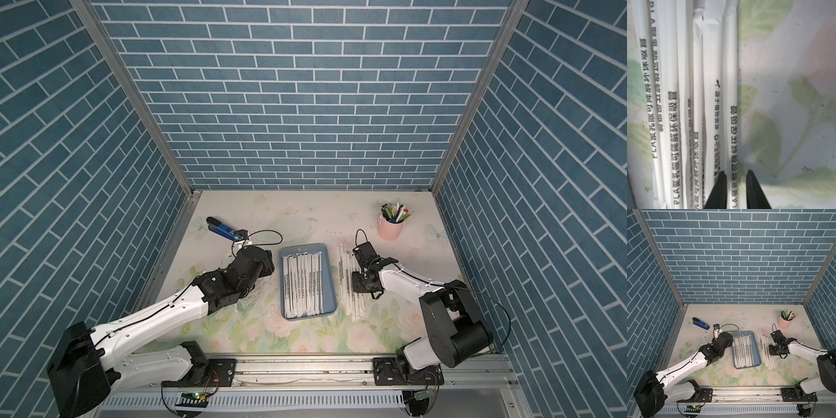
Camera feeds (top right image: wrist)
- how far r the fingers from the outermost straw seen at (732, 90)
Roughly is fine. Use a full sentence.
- The outermost straw seen at (732, 90) is located 63 mm from the end effector's fingertips.
